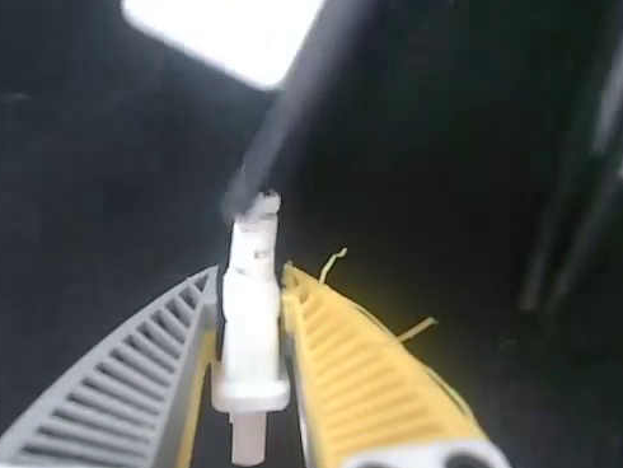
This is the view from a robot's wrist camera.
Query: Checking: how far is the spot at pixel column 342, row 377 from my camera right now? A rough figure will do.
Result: 10 cm
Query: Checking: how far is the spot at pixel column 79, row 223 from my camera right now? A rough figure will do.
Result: 14 cm
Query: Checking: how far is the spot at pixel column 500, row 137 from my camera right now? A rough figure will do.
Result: 13 cm
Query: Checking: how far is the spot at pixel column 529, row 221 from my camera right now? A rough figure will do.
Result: 13 cm
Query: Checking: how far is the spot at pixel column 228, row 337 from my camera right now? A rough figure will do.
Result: 12 cm
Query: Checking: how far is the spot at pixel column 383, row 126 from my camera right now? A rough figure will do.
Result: 13 cm
